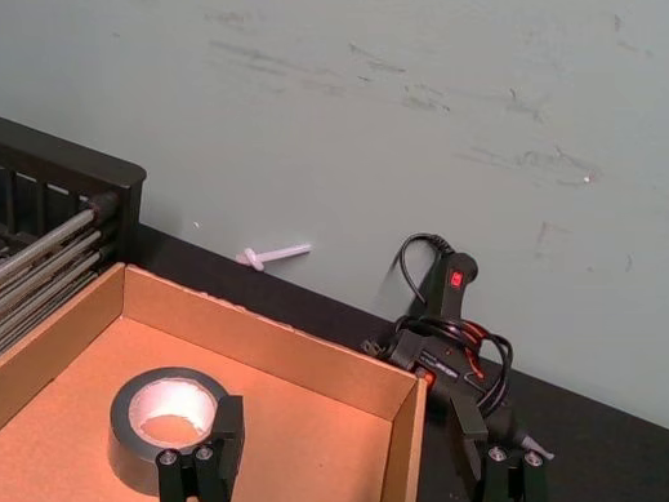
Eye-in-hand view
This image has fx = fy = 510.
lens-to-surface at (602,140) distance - 32cm
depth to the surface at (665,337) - 36cm
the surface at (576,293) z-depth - 37cm
